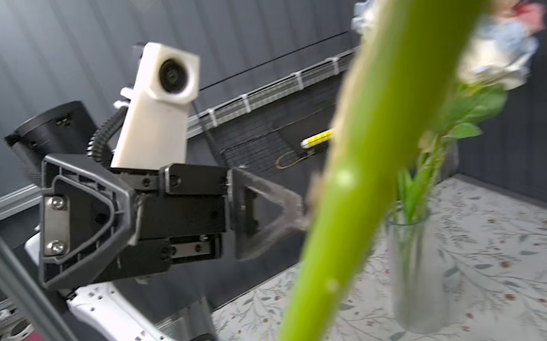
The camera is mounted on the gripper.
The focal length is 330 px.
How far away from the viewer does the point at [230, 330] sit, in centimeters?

66 cm

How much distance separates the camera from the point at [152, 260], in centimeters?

20 cm

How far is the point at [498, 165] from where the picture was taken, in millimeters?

805 mm

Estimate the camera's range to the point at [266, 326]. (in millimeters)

642 mm

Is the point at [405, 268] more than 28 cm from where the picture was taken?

yes

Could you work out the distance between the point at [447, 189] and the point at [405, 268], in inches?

17 in

